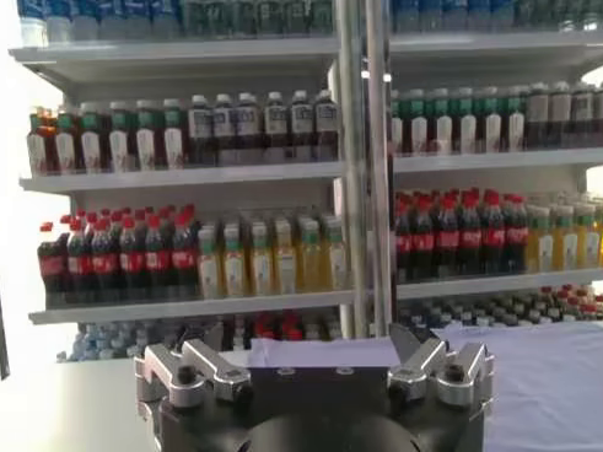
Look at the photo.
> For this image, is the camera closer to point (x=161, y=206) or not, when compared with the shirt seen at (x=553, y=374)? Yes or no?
No
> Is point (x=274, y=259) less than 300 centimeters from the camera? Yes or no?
Yes
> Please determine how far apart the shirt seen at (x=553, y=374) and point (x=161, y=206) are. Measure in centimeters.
Roughly 120.7 centimeters in a straight line.
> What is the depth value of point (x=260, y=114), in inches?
Roughly 44.2 inches.
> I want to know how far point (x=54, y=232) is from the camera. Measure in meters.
1.075 meters, roughly.
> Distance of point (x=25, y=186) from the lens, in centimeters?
Estimated at 103.6 centimeters.
